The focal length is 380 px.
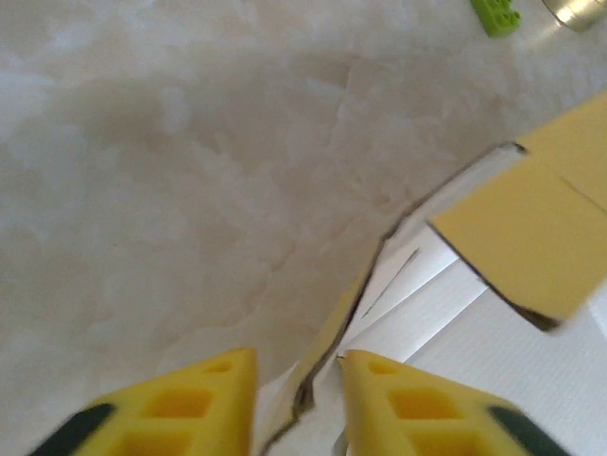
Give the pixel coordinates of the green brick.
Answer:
(495, 13)

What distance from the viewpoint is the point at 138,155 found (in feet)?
0.559

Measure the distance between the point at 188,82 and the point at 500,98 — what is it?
24.1cm

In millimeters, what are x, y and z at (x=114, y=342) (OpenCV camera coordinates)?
(-75, 45, 147)

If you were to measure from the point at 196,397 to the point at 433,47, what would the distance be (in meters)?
0.292

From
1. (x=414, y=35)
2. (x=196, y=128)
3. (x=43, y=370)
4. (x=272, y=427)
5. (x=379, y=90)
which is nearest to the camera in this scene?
(x=43, y=370)

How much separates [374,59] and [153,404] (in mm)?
245

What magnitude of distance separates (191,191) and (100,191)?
1.51 inches

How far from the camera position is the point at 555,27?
36.5 cm

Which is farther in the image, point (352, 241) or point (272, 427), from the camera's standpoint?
point (352, 241)

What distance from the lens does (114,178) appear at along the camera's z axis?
0.163m

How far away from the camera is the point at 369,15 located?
260 mm

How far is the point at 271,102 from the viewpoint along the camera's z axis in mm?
208

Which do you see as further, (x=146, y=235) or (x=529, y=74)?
(x=529, y=74)

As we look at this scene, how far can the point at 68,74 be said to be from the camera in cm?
16.7

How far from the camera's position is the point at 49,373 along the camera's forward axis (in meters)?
0.136

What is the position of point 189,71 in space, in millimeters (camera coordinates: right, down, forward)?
(-59, -81, 192)

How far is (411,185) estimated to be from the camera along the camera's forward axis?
23.4 cm
